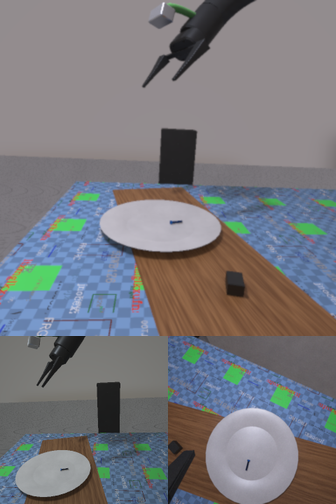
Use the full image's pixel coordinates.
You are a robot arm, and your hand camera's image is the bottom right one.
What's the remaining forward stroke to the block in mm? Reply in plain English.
217 mm along the approach axis.
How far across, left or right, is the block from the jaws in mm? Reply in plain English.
It's 224 mm left.
